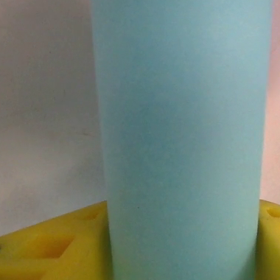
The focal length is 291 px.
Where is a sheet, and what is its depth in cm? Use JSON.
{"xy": [181, 100], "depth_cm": 5.4}
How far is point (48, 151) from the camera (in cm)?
13.7
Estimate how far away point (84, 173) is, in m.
0.148
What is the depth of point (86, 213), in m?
0.081
